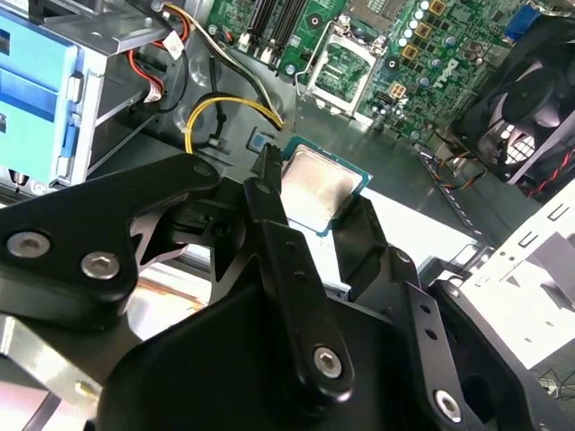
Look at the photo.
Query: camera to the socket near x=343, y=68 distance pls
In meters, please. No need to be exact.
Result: Approximately 0.31 m
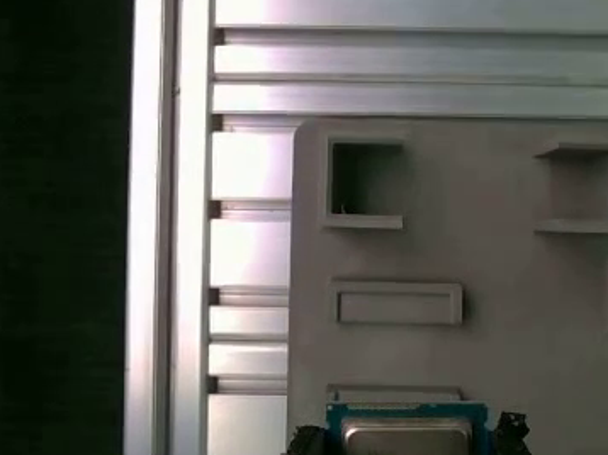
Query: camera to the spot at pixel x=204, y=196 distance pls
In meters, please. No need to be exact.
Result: Approximately 0.31 m
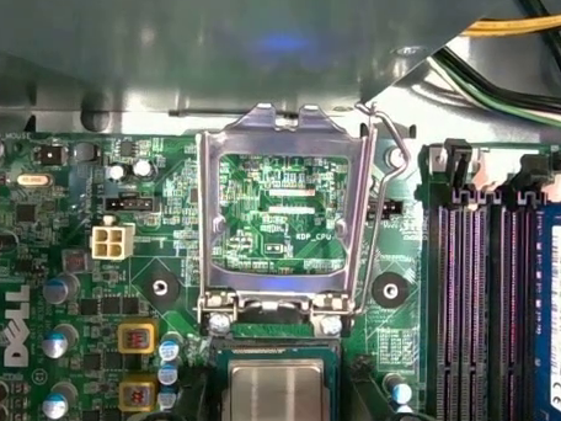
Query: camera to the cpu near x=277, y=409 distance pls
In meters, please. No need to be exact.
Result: Approximately 0.15 m
